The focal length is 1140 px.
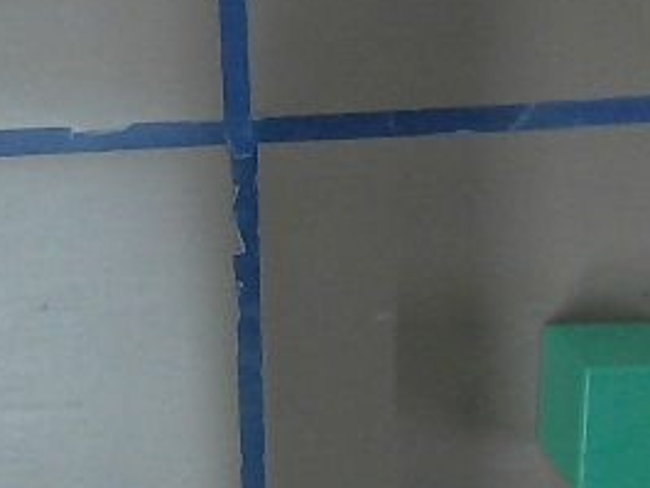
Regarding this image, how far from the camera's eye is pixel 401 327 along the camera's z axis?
448 millimetres

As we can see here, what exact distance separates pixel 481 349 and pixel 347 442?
6.4 cm

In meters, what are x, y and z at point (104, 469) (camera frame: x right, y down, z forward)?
(-0.088, 0.091, 0.448)

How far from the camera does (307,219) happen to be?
433 mm

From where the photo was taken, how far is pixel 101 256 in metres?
0.426

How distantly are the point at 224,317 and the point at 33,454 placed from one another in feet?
0.314

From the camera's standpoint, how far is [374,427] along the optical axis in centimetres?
45.6

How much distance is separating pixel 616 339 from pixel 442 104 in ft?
0.351

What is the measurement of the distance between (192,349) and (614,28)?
194 mm

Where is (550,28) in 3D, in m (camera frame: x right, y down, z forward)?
(0.079, -0.077, 0.426)

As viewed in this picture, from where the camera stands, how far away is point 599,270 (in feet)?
1.480

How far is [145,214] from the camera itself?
425 millimetres

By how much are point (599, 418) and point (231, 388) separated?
134 millimetres

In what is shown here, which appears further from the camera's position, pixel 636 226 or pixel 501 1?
pixel 636 226

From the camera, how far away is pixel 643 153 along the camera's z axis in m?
0.442

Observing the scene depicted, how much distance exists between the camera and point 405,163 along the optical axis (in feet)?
1.418

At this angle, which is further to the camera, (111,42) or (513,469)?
(513,469)

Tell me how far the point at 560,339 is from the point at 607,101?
0.089m

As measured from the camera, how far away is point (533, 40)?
0.426m

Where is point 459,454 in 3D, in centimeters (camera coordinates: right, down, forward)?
(5.3, 8.4, 46.3)
